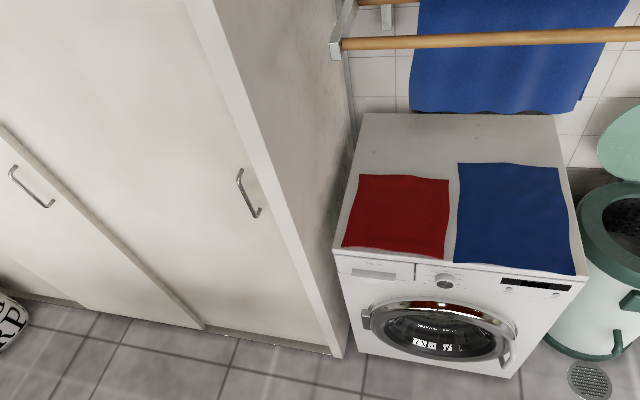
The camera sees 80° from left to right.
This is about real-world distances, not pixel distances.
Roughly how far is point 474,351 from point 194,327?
4.083 feet

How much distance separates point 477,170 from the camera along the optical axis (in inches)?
43.49

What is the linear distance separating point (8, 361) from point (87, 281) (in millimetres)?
778

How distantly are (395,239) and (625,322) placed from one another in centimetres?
87.0

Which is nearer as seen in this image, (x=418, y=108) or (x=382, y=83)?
(x=418, y=108)

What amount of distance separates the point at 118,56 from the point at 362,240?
679 mm

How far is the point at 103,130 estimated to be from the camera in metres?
0.844

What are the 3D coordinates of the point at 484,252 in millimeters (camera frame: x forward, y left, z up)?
(939, -402, -128)

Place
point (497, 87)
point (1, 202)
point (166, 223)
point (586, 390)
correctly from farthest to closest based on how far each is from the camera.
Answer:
point (586, 390) > point (1, 202) > point (166, 223) > point (497, 87)

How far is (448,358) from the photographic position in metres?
1.340

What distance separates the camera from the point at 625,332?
128.7 centimetres

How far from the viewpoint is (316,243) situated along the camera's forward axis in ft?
3.612

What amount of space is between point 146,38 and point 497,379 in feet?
5.393

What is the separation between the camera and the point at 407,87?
126.3 cm

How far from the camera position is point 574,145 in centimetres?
129.4

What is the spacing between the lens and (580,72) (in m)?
0.636

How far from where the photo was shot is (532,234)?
3.110 feet

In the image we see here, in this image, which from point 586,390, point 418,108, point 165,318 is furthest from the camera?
point 165,318

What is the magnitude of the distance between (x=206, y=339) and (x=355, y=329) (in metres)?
0.788

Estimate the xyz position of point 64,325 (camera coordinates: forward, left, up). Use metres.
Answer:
(1.994, 1.327, -0.652)

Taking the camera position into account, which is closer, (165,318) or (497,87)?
(497,87)

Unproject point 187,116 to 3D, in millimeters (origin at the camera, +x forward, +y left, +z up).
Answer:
(750, 259, 163)

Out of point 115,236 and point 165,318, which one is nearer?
point 115,236
